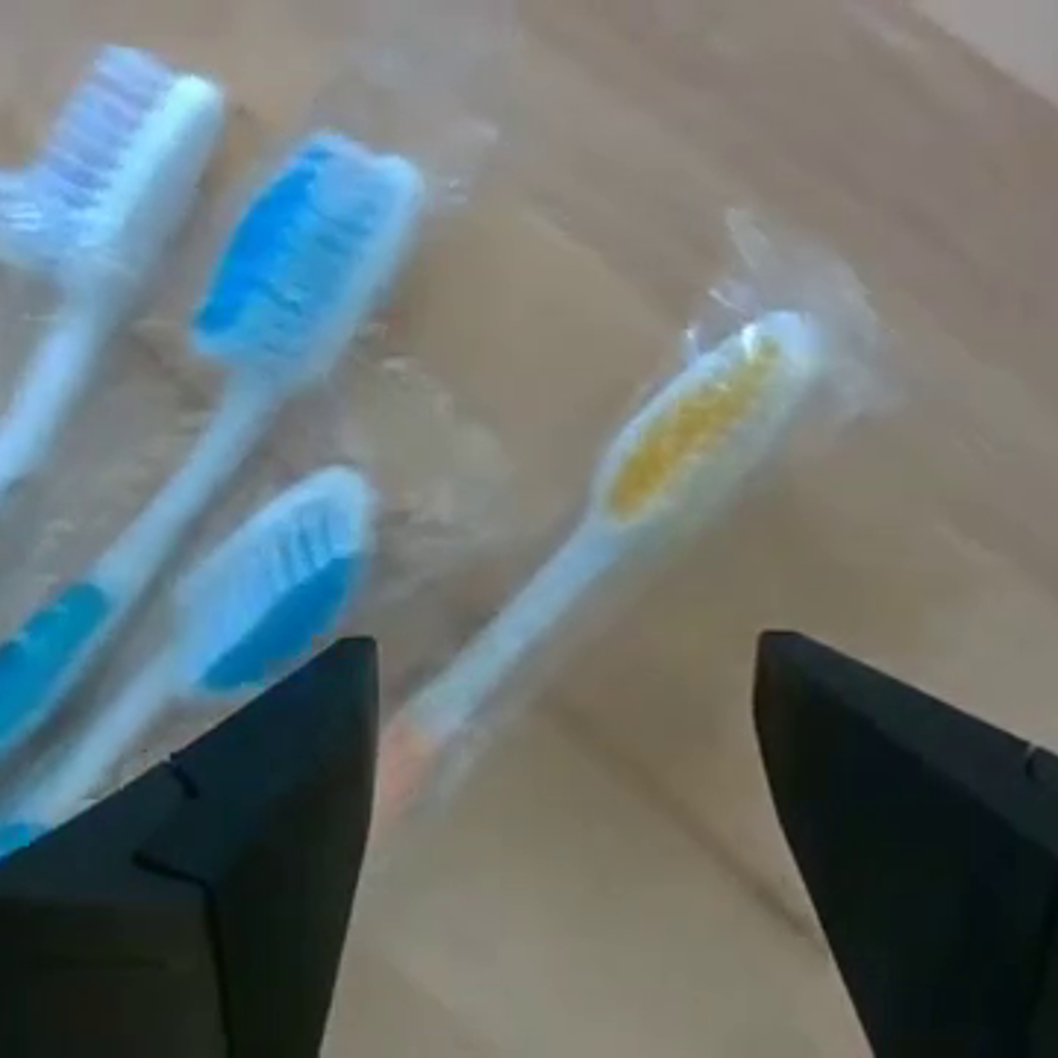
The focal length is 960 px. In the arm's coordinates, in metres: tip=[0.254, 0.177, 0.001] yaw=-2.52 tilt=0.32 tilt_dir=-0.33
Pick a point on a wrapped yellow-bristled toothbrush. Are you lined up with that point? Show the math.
Wrapped yellow-bristled toothbrush: at (595, 545)
Going straight down, the gripper lands at: (597, 651)
Offset right in the image ≈ -0.001 m
Offset up in the image ≈ 0.014 m
Image right, in the arm's axes = (cos(yaw), sin(yaw)) = (cos(-2.52), sin(-2.52)) = (-0.813, -0.582)
Image up, in the arm's axes = (-sin(yaw), cos(yaw)) = (0.582, -0.813)
Move = offset right × image right + offset up × image up = -0.001 × (-0.813, -0.582) + 0.014 × (0.582, -0.813) = (0.009, -0.011) m
Target = tip + move = (0.254, 0.177) + (0.009, -0.011) = (0.263, 0.166) m
Length of the move = √(0.009² + (-0.011)²) = 0.014 m
Lined up (within 0.02 m)? 0.014 < 0.02, so yes
